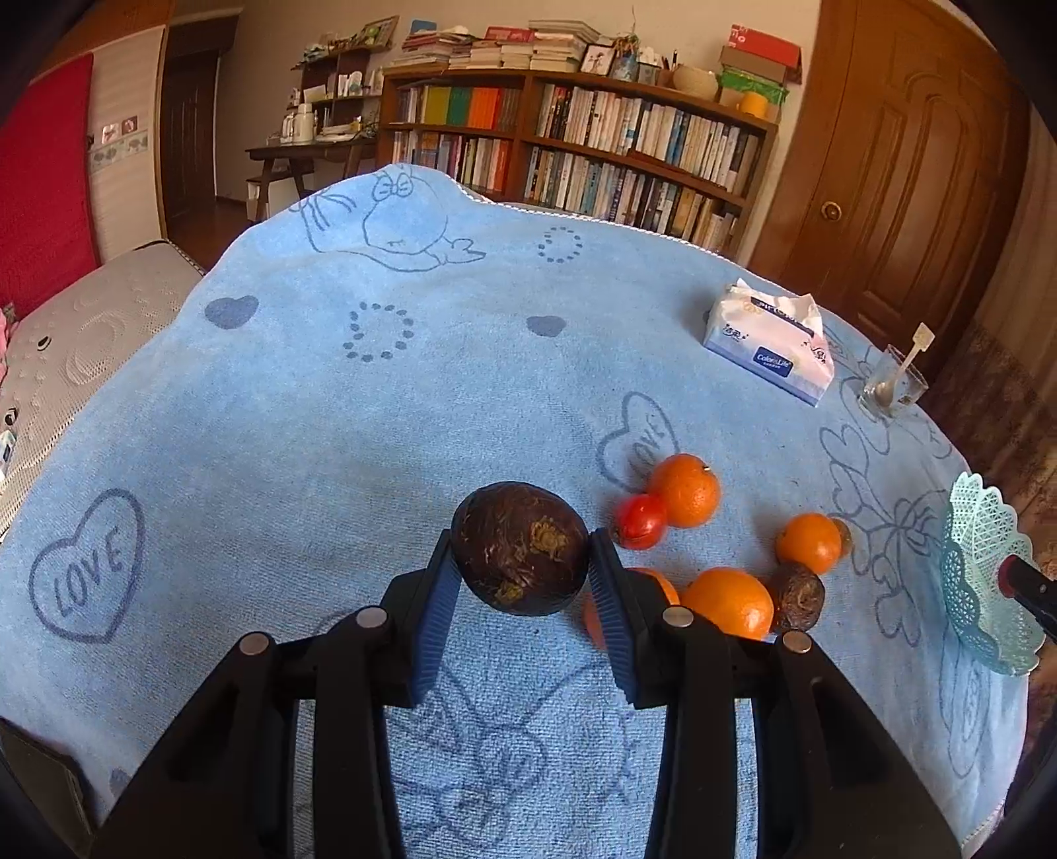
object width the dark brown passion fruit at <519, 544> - 3.7 cm
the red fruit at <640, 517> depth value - 17.7 cm
